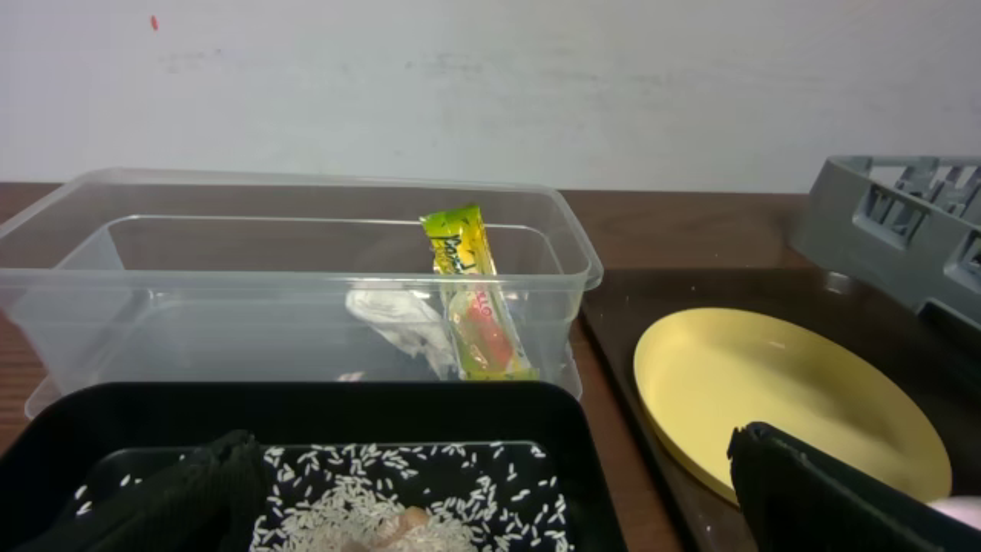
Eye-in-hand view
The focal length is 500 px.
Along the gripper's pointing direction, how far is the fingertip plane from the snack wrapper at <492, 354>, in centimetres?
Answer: 17.0
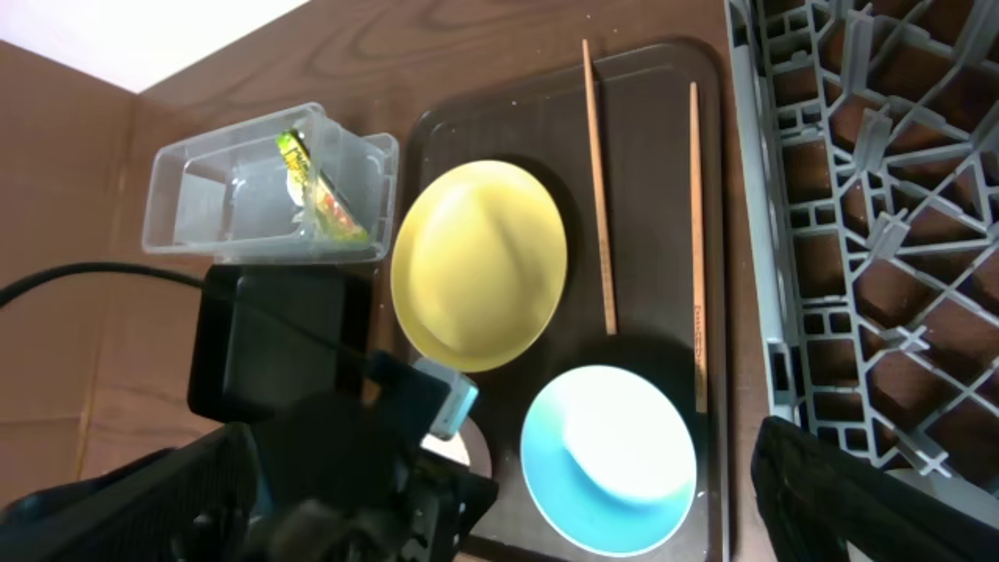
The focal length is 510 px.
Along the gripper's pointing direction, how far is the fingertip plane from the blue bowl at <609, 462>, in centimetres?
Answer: 21.0
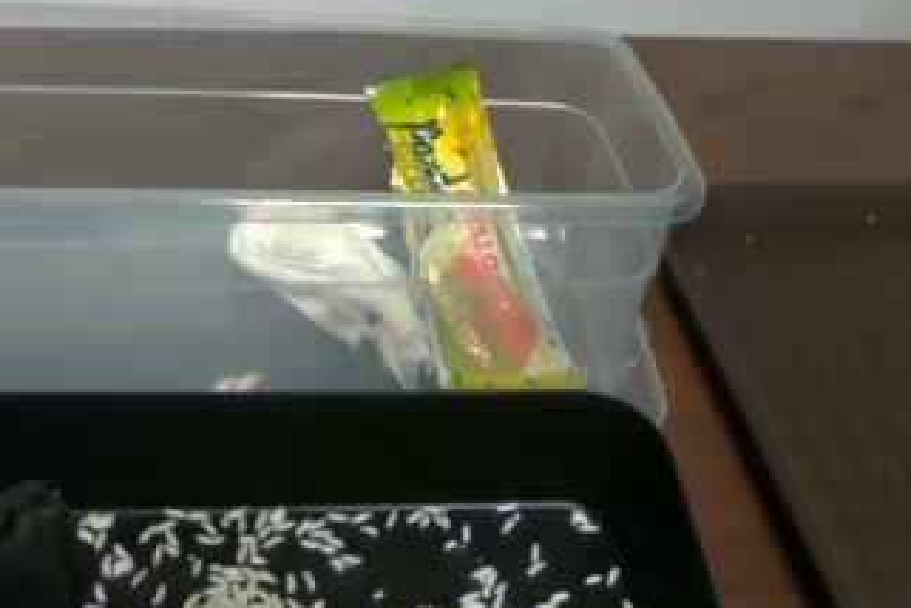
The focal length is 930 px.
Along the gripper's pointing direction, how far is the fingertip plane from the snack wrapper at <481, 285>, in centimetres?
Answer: 16.6
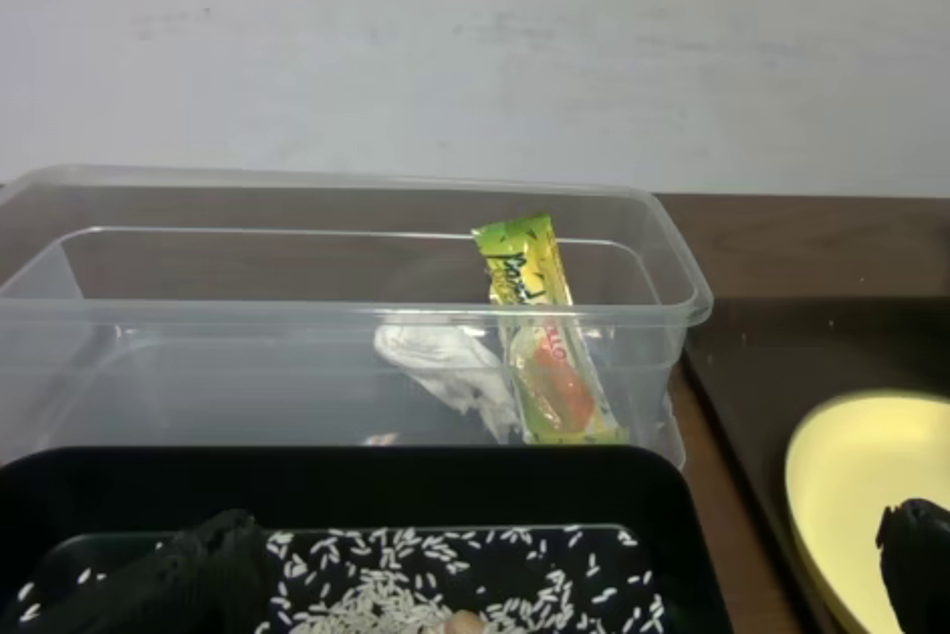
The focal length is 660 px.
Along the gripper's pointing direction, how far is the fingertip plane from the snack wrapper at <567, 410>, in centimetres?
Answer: 17.1
